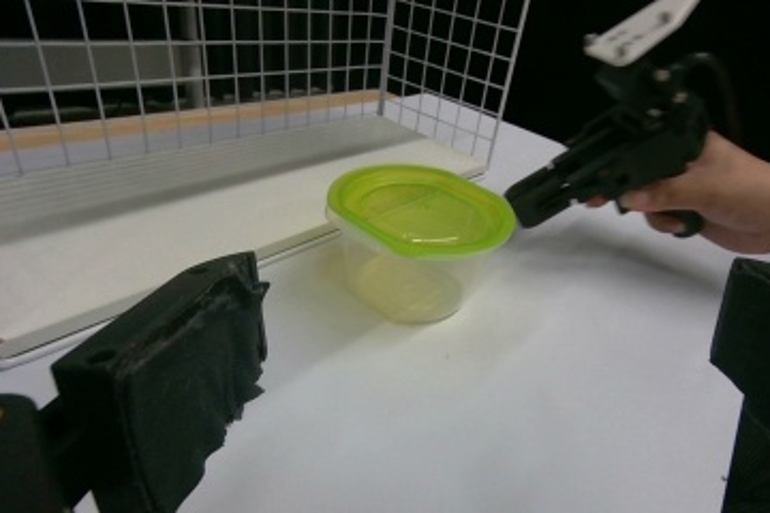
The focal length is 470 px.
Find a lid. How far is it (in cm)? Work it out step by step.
Location: (418, 208)
Edge pixels: (332, 211), (512, 211)
Size in the image = 512 - 332 = 180 px
Actual size ~ 10.4 cm
Distance from the camera = focal length * actual size / size in the image = 470 * 10.4 / 180 = 27.2 cm
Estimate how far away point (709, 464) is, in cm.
22.8
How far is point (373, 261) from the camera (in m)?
0.249
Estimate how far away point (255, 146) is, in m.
0.404
